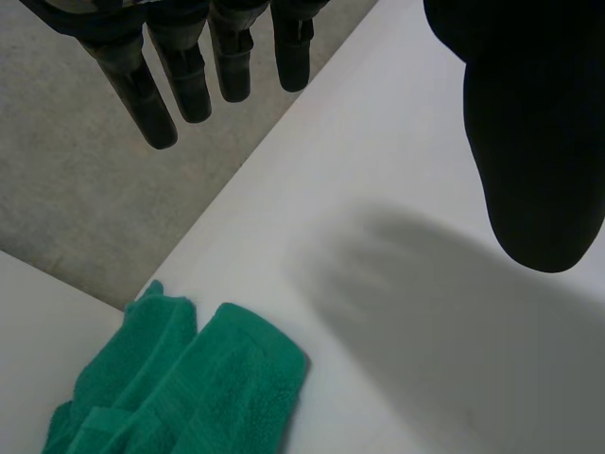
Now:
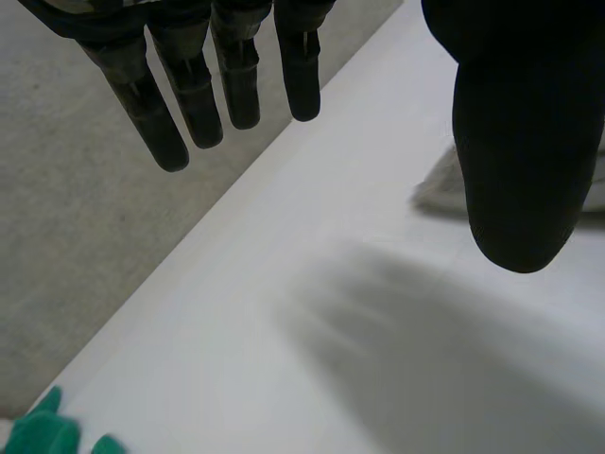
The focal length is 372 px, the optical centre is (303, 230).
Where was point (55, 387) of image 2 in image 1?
[155, 280]
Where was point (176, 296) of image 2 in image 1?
[270, 185]
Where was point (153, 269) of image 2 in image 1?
[235, 171]
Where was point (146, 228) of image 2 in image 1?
[226, 128]
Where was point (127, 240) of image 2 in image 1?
[209, 141]
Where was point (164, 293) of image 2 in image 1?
[254, 186]
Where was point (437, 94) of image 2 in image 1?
out of view
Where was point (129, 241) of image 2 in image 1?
[210, 142]
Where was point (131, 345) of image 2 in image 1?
[229, 234]
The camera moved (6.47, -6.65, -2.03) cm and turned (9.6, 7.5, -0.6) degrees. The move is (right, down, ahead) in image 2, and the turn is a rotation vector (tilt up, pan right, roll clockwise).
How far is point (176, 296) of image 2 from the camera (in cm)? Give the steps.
In image 1: (270, 185)
Lens distortion: small
Corrected for the turn = (270, 185) rotated by (-9.6, -7.5, 0.6) degrees = (220, 247)
Parallax in y = 247 - 296 = -49 px
Pixels from centre = 247 - 230 = 17 px
Depth = (focal length * move down - pixels from centre * move ahead) / parallax = (372 * (-6.65) - 17 * (-2.03)) / (-49) = (-2473.8 - (-34.51)) / (-49) = -2439.29 / (-49) = 49.8 cm
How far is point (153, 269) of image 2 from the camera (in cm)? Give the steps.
In image 1: (235, 171)
Lens distortion: small
Corrected for the turn = (235, 171) rotated by (-9.6, -7.5, 0.6) degrees = (185, 232)
Parallax in y = 232 - 269 = -37 px
Pixels from centre = 232 - 230 = 2 px
Depth = (focal length * move down - pixels from centre * move ahead) / parallax = (372 * (-6.65) - 2 * (-2.03)) / (-37) = (-2473.8 - (-4.06)) / (-37) = -2469.74 / (-37) = 66.7 cm
